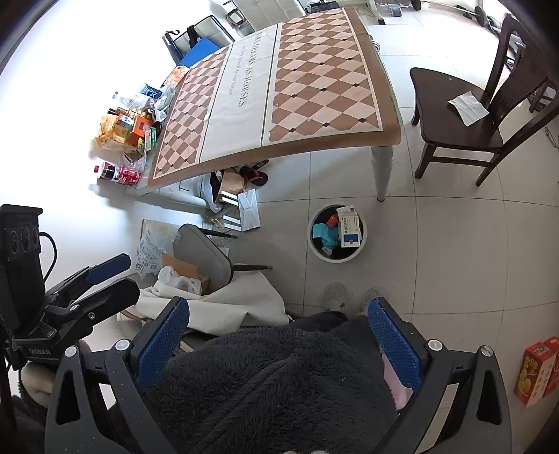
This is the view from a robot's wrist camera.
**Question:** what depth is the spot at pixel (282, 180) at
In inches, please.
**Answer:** 52.5 inches

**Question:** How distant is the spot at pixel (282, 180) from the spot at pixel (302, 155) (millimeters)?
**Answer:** 205 millimeters

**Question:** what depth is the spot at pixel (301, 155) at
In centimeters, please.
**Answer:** 129.3 centimeters

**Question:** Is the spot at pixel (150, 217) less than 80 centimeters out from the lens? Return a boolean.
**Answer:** false

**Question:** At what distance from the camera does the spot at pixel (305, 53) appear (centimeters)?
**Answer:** 52.0 centimeters

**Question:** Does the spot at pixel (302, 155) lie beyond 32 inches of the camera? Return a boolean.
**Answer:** true

